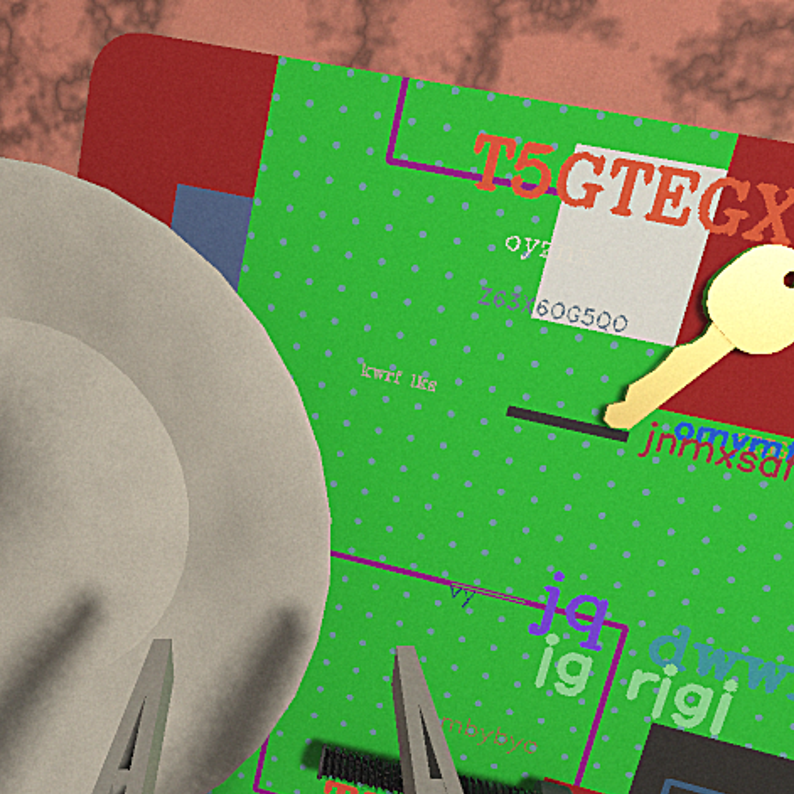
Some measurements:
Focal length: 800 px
Prompt: State the distance between the gripper fingertips and the key located at (735, 321).
A) 218 mm
B) 131 mm
Response: B

Prompt: What is the current distance between the fingertips and the bolt located at (472, 788)?
A) 25 mm
B) 50 mm
C) 100 mm
Response: C

Prompt: tcp to the point at (248, 540) along the approach axis, how far
A) 60 mm
B) 6 mm
C) 13 mm
D) 28 mm
Response: A

Prompt: How far to the left or right of where the gripper is pointing is the point at (248, 540)? Give it in mm.
Response: Left by 10 mm

